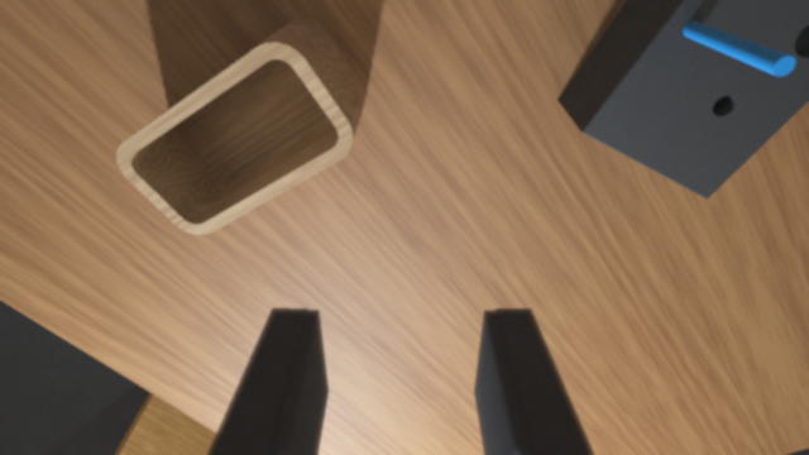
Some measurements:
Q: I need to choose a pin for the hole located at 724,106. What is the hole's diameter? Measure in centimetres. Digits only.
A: 0.8
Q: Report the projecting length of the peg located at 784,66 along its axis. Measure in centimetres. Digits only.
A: 4.8
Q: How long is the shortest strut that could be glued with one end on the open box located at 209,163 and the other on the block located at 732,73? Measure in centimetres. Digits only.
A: 8.9
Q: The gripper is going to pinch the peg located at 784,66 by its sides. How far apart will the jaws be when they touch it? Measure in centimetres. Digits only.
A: 0.5
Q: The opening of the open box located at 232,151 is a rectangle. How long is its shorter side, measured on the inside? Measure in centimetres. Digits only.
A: 3.8
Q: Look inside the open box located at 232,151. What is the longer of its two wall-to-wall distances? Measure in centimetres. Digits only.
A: 8.2
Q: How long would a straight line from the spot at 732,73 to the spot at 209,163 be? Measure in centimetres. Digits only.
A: 22.7
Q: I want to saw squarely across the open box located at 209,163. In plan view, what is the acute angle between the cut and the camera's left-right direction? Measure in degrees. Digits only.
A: 56
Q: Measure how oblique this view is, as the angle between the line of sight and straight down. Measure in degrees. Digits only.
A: 34
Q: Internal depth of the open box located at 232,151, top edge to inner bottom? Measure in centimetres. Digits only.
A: 4.2
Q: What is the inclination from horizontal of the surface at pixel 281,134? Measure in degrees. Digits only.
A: 0
